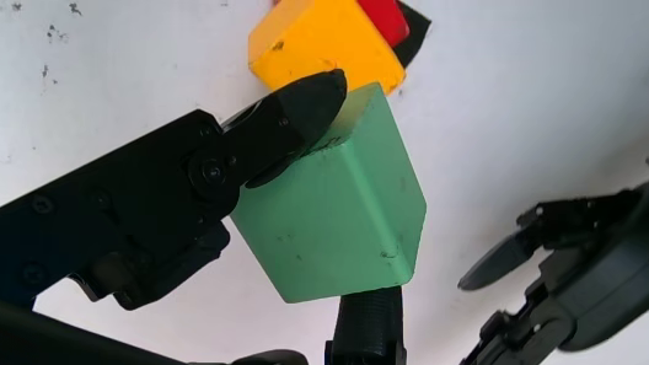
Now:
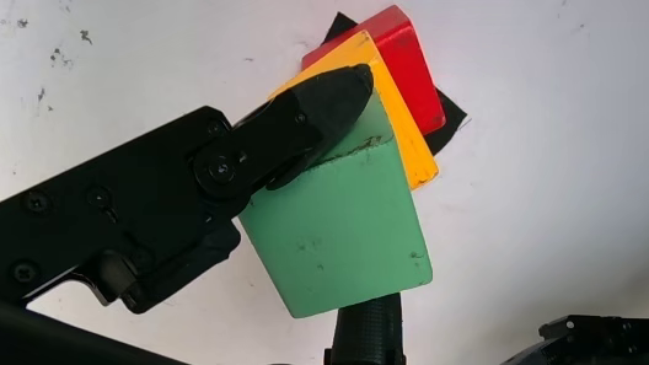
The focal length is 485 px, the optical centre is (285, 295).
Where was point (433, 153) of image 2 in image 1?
[403, 65]
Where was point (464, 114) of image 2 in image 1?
[428, 22]
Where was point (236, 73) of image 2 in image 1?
[214, 20]
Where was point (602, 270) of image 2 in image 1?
[578, 152]
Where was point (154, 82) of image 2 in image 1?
[142, 43]
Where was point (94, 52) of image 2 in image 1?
[85, 23]
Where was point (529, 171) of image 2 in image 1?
[495, 68]
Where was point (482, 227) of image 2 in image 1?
[460, 129]
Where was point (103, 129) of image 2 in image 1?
[105, 94]
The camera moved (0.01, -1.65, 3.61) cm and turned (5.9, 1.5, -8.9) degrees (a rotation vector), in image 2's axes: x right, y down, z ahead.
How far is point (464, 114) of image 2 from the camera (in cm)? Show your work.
Match in image 1: (428, 22)
Lens distortion: small
With the camera's turn undone = (428, 22) rotated by (-5.9, -1.5, 8.9) degrees = (442, 109)
Shift in x = 442 − 464 = -22 px
Pixels from centre = 442 − 285 = 157 px
Depth = (focal length × move right − pixels from centre × move ahead) ÷ shift = (485 × 0.01 − 157 × 3.61) ÷ (-22) = (4.85 − 566.77) ÷ (-22) = -561.92 ÷ (-22) = 25.5 cm
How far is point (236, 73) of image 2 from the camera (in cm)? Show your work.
Match in image 1: (214, 20)
Lens distortion: small
With the camera's turn undone = (214, 20) rotated by (-5.9, -1.5, 8.9) degrees = (243, 74)
Shift in x = 243 − 236 = 7 px, too small to triangulate
Depth by eye ≈ 23.0 cm
